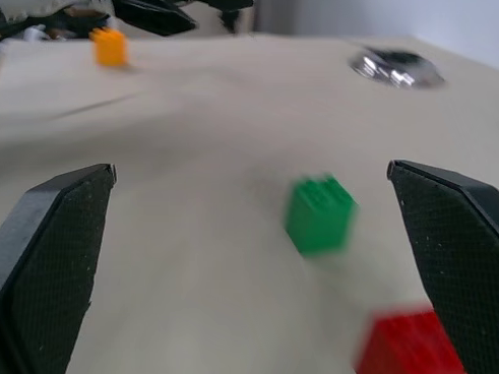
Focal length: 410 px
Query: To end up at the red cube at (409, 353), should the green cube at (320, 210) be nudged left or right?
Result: right
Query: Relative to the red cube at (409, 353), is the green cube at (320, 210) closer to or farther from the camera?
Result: farther
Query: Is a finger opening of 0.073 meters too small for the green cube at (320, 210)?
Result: no
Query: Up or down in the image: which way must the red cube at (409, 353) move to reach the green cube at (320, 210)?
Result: up
